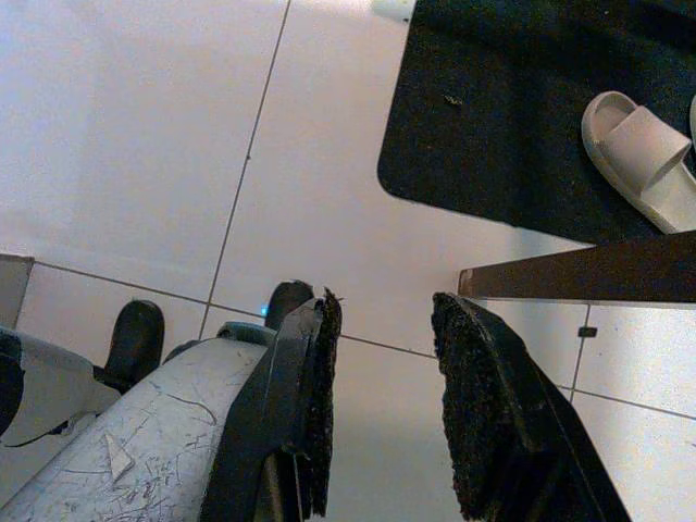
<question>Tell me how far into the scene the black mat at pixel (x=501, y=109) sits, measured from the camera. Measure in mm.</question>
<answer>697</answer>
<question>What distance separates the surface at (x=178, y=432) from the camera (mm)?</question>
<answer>116</answer>
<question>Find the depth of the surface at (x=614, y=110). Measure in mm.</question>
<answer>693</answer>
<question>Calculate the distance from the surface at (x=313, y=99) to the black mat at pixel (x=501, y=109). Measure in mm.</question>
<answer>299</answer>
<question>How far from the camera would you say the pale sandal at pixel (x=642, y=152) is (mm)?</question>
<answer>636</answer>
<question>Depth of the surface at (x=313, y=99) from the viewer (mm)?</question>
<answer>692</answer>
